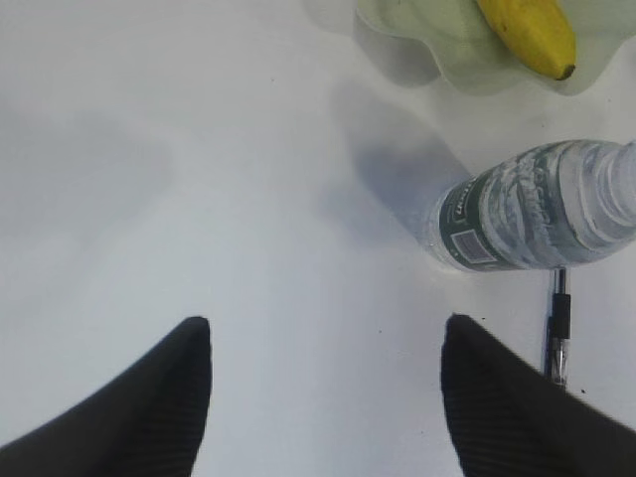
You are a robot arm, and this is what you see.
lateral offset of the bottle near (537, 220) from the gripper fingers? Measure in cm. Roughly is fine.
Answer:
right: 9
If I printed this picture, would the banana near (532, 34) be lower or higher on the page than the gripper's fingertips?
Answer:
higher
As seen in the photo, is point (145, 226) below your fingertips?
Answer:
no
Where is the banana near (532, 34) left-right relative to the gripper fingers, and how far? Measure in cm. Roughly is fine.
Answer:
right: 13
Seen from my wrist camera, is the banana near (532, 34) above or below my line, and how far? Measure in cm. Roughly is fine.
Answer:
up: 7
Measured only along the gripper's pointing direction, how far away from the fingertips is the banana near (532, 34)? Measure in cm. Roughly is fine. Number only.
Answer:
23
